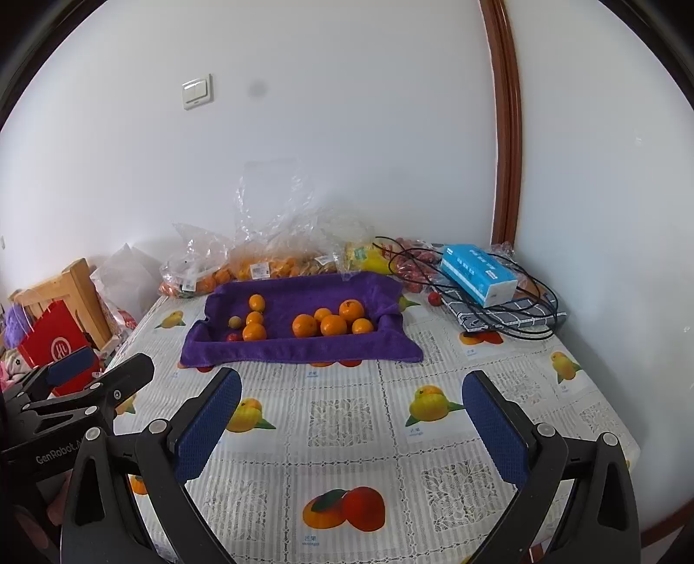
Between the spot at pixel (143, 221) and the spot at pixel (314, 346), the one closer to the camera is the spot at pixel (314, 346).
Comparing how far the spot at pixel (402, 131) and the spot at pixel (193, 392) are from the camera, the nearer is the spot at pixel (193, 392).
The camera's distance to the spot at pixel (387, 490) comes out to 223 mm.
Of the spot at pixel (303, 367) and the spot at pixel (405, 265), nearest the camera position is the spot at pixel (303, 367).
